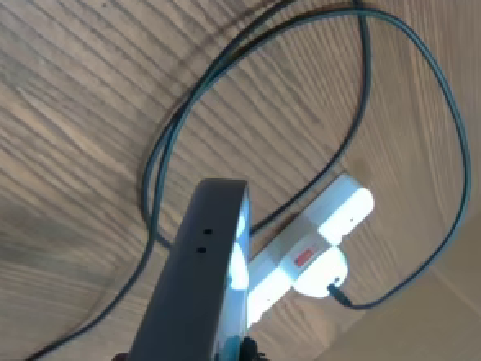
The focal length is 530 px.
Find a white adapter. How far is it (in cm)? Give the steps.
Pixel: (300, 262)
Edges: (282, 230), (333, 283)
Apparent size = sqrt((333 - 282)^2 + (283 - 230)^2) = 74 px
Physical size ≈ 6.4 cm
Depth = focal length * physical size / apparent size = 530 * 6.4 / 74 = 45.8 cm
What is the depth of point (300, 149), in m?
0.417
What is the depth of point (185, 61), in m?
0.296
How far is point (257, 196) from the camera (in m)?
0.426
